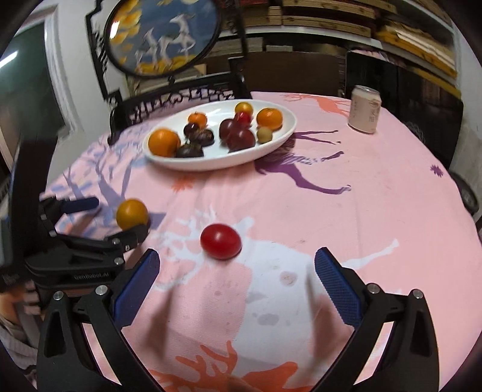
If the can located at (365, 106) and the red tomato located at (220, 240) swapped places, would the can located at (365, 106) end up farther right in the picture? no
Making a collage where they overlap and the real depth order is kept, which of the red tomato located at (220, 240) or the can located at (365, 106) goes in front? the red tomato
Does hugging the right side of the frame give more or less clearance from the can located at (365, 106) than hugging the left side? less
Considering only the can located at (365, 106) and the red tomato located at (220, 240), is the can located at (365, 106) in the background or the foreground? the background
